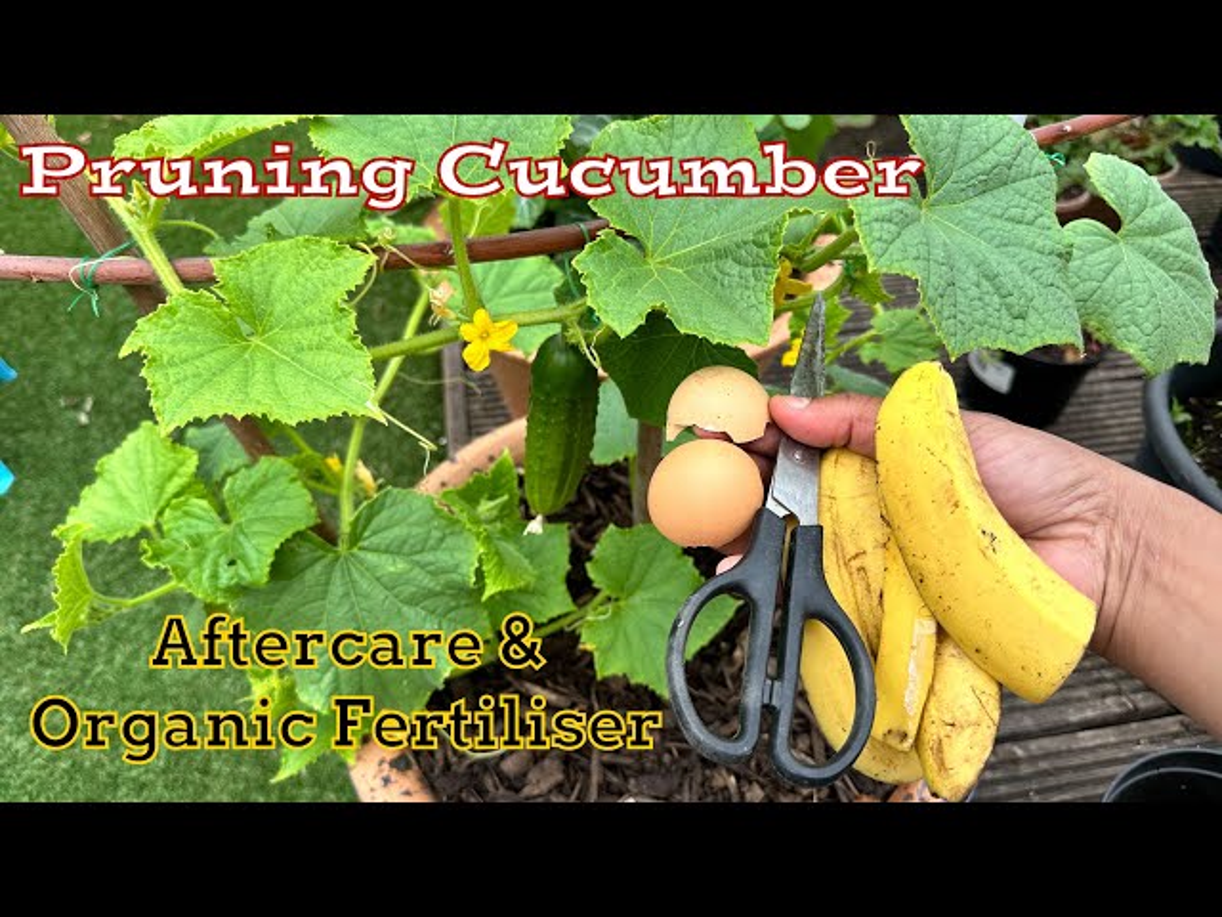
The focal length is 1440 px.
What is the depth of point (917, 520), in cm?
66.4
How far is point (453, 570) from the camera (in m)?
0.783
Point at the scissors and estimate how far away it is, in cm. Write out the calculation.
Location: (800, 606)
Edges: (774, 767), (820, 297)
Apparent size = sqrt((820 - 774)^2 + (767 - 297)^2) = 472 px
Physical size: about 22.4 cm
Distance from the camera = focal length * physical size / apparent size = 1440 * 22.4 / 472 = 68.3 cm
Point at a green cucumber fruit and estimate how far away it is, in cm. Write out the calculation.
Location: (558, 425)
Edges: (548, 512), (562, 335)
Apparent size = sqrt((562 - 548)^2 + (512 - 335)^2) = 178 px
Physical size: about 9.4 cm
Distance from the camera = focal length * physical size / apparent size = 1440 * 9.4 / 178 = 76.0 cm
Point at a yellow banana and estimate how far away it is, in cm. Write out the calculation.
Location: (972, 543)
Edges: (892, 386), (1049, 692)
Apparent size = sqrt((1049 - 892)^2 + (692 - 386)^2) = 344 px
Physical size: about 15.6 cm
Distance from the camera = focal length * physical size / apparent size = 1440 * 15.6 / 344 = 65.3 cm
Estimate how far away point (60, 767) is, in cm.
104.5
